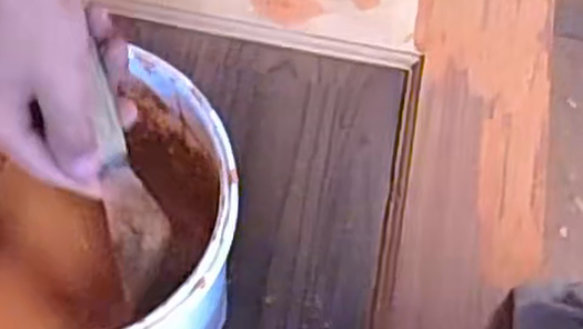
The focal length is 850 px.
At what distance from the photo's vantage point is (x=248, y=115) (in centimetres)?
66.9

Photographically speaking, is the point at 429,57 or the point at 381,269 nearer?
the point at 381,269

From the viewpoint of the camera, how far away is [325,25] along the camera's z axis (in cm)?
69.6

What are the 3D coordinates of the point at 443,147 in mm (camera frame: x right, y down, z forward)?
(118, -13, 669)

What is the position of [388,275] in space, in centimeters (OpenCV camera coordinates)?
(7.0, 8.0, 62.0)

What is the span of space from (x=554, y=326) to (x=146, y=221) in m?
0.275

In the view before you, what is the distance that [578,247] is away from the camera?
171.3 cm

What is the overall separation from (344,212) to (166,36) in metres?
0.197

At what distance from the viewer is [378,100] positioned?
685 millimetres

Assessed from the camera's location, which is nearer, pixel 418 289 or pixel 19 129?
pixel 19 129

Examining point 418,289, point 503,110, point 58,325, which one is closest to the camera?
point 58,325

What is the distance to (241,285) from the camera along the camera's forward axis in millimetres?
602

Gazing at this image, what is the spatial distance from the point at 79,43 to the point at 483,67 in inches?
15.48

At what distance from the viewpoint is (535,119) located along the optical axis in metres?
0.669

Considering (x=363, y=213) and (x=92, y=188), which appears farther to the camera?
(x=363, y=213)

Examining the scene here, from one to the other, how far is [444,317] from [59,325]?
267 mm

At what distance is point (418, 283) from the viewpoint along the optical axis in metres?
0.617

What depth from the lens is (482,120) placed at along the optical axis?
67.5cm

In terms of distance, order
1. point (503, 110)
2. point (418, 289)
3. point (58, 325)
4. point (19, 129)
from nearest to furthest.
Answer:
point (19, 129), point (58, 325), point (418, 289), point (503, 110)

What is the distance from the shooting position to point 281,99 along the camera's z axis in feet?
2.227

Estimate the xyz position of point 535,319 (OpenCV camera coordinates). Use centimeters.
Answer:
(16.1, 10.3, 56.8)

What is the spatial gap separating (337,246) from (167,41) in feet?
0.683

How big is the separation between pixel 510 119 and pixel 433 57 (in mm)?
79
